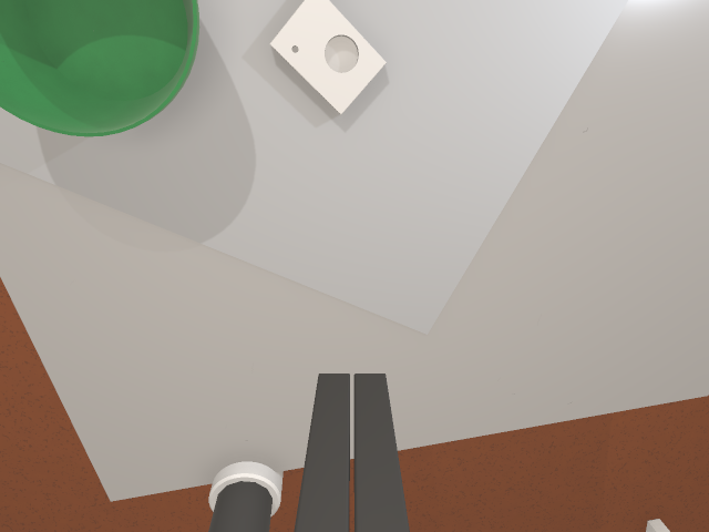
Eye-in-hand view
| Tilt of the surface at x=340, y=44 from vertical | 90 degrees |
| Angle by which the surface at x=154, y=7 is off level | 0 degrees |
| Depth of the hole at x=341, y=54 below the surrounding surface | 0.8 centimeters |
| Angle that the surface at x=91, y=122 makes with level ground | 74 degrees |
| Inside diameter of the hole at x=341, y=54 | 3.0 centimeters |
